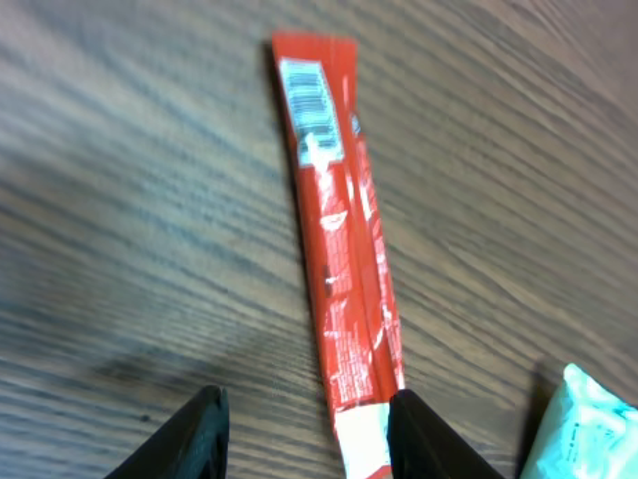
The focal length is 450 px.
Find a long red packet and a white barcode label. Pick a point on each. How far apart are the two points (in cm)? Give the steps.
Long red packet: pixel (345, 250), depth ≈ 14.6 cm
White barcode label: pixel (308, 102), depth ≈ 13.9 cm
Offset in the image plane ≈ 4.8 cm
Depth offset = 14.6 - 13.9 = 0.7 cm
Distance = √(offset in the image plane² + depth offset²) = √(4.8² + 0.7²) = 4.9 cm
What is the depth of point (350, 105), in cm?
14.7
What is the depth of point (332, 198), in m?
0.143
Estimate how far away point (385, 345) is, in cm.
15.4
